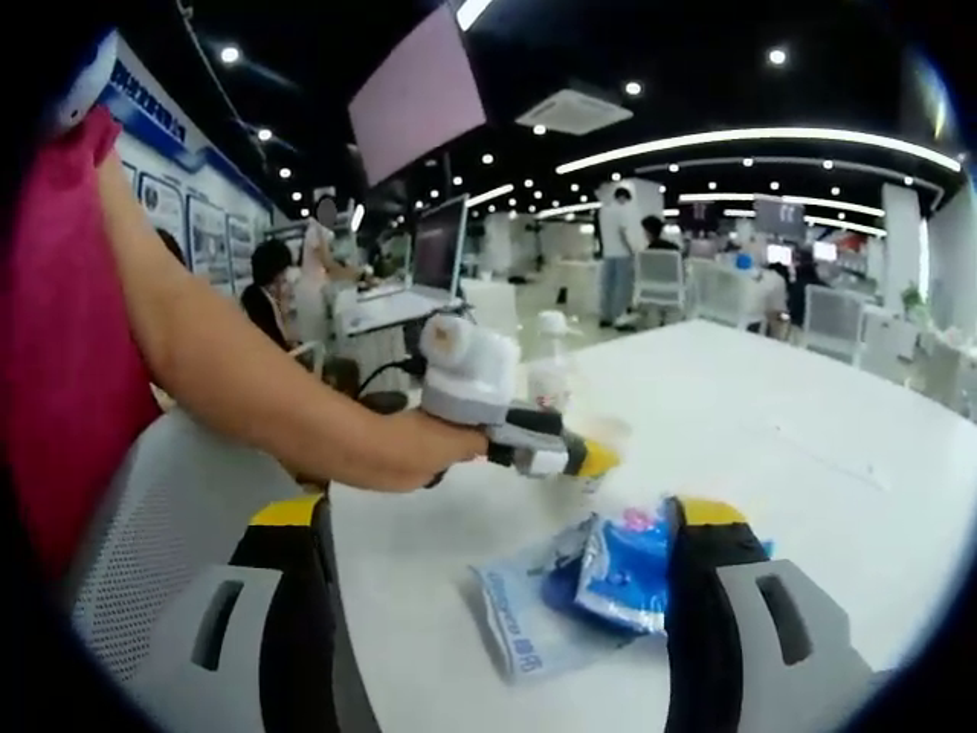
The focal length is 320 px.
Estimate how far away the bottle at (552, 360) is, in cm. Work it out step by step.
Real span ≈ 4.4 cm
Edges: (532, 360), (570, 361)
Span in pixels = sqrt((570 - 532)^2 + (361 - 360)^2) = 38 px
Depth = focal length * real span / span in pixels = 320 * 4.4 / 38 = 37.1 cm
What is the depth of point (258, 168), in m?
2.876
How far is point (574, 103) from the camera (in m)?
2.342
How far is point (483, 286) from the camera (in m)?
2.109
